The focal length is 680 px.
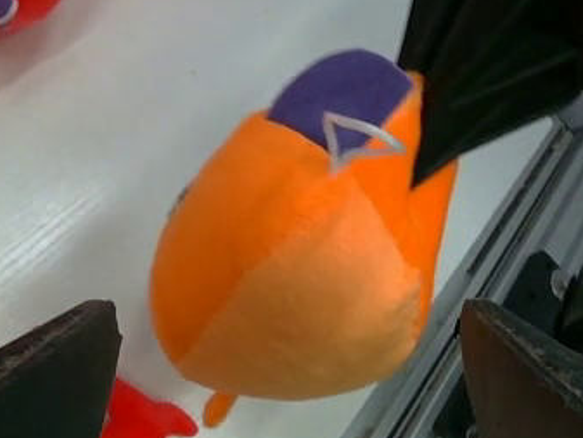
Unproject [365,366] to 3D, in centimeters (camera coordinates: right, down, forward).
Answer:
(2.3, 4.5, 20.6)

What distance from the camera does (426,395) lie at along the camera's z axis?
474 mm

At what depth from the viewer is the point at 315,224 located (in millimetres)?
181

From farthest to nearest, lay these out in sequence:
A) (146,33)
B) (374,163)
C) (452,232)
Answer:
(452,232) → (146,33) → (374,163)

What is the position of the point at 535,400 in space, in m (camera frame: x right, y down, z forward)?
(0.038, 0.028, 0.103)

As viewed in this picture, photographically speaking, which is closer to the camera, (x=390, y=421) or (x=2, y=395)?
(x=2, y=395)

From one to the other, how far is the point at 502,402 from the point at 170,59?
0.39 meters

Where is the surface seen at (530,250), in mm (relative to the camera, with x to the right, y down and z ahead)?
(205, 27, 574)

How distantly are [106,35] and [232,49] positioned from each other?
0.297ft

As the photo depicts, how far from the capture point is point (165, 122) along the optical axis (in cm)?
44.4

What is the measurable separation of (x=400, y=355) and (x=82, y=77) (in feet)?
0.99

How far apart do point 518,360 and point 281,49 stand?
17.06 inches

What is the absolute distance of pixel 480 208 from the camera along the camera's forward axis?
1.848 ft

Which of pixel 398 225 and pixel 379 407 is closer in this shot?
pixel 398 225

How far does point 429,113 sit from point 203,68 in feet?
0.95

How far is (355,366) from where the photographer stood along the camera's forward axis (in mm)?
204

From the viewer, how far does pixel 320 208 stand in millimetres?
181

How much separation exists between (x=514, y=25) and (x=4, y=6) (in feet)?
0.78

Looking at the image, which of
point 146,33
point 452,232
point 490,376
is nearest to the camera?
point 490,376

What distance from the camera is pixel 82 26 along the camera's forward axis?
17.31 inches

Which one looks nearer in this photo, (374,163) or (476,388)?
(476,388)

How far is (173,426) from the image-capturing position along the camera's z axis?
0.37 meters

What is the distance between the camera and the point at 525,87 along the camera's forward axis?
9.05 inches
